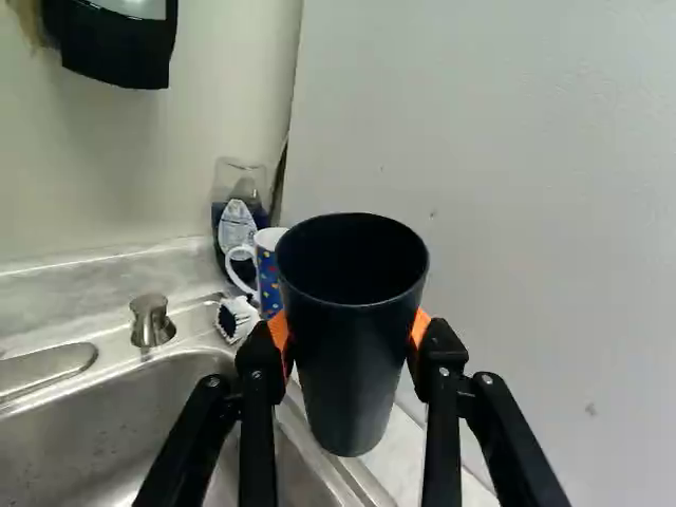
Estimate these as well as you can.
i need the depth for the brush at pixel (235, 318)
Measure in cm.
Looks like 36.3 centimeters.
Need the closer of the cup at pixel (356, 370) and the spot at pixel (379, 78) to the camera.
The closer one is the cup at pixel (356, 370).
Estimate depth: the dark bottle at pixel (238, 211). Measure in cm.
Looks like 39.7 centimeters.
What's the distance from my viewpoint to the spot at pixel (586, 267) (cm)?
19.3 centimeters, roughly.
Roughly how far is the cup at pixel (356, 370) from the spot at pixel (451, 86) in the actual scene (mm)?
Roughly 263 millimeters in a straight line.
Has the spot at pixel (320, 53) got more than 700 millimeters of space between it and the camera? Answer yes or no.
No
